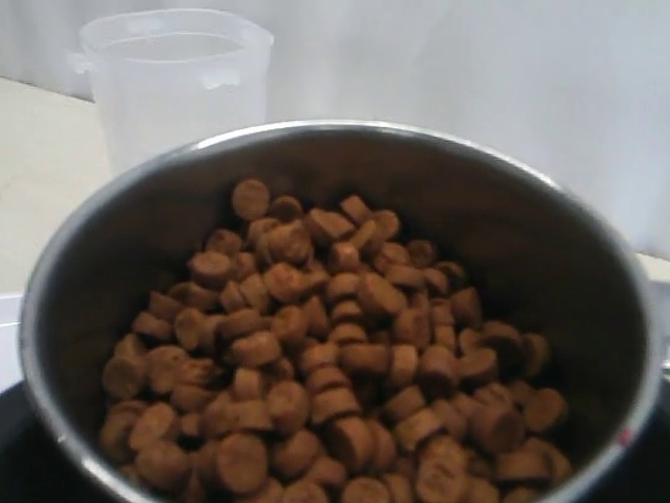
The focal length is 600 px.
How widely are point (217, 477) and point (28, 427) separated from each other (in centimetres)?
2.7

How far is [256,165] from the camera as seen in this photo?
0.113m

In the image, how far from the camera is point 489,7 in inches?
15.82

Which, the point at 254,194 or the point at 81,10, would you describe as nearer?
the point at 254,194

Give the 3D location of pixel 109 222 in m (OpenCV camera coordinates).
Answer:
(-0.036, -0.005, 0.095)

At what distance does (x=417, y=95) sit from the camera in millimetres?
460

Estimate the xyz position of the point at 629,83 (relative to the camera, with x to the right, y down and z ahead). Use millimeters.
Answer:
(189, -108, 392)

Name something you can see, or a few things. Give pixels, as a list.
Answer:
- clear container [176, 81]

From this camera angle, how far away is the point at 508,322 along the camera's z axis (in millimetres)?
115

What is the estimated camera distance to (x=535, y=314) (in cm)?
11.0

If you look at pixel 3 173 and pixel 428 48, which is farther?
pixel 3 173

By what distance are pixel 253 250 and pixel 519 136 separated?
0.376 metres

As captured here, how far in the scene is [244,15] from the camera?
0.486 metres

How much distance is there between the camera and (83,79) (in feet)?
1.992

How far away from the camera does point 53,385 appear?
74 mm

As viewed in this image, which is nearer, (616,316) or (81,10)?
(616,316)

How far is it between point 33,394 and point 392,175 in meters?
0.073

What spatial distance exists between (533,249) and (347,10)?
1.256 ft
